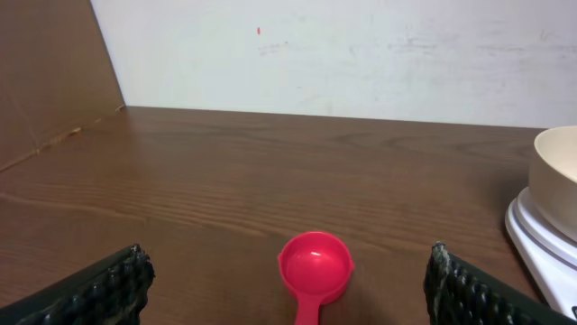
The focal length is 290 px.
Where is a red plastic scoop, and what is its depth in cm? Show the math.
Pixel: (315, 261)
Edges: (306, 232), (327, 303)
Apparent span = √((327 − 306)² + (303 − 232)²) = 74 px
Actual span ≈ 6.7 cm
Distance from the camera = focal length × actual span ÷ apparent span = 290 × 6.7 ÷ 74 = 26.3 cm
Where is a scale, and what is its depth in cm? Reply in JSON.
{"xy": [545, 247], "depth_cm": 27.2}
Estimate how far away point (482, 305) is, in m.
0.072
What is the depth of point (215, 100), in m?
0.648
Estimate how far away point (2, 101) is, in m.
0.464
